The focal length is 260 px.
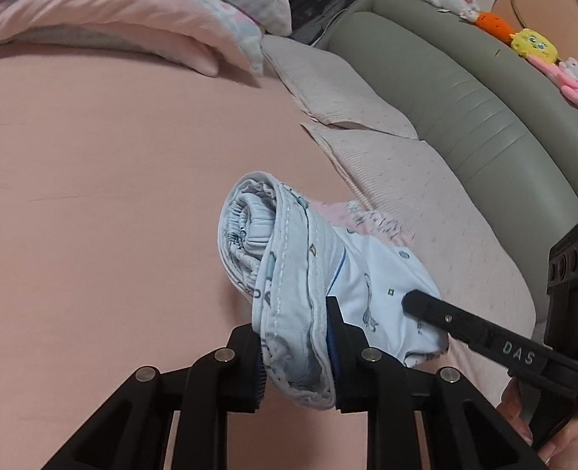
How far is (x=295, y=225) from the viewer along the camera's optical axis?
113 mm

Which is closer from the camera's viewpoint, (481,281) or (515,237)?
(481,281)

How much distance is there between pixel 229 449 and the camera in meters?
0.153

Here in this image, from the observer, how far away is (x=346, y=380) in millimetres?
67

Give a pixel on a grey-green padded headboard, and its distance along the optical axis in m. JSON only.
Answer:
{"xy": [492, 126], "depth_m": 0.550}

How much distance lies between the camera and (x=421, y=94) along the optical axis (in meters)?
0.710

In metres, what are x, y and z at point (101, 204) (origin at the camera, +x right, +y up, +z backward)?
(-0.189, 0.031, -0.217)

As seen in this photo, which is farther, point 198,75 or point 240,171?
point 198,75

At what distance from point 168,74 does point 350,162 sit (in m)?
0.402

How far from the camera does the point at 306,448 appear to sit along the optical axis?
0.178 m

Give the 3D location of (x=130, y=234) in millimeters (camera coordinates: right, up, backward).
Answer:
(-150, 1, -219)

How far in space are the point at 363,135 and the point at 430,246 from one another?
11.44 inches

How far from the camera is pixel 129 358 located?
0.161 m

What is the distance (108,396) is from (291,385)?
15.4 cm

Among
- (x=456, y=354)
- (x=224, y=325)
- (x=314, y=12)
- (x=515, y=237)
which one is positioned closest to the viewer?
(x=224, y=325)

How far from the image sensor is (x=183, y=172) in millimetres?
294

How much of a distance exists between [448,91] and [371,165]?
19.50 inches

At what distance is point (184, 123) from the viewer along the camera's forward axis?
34.6cm
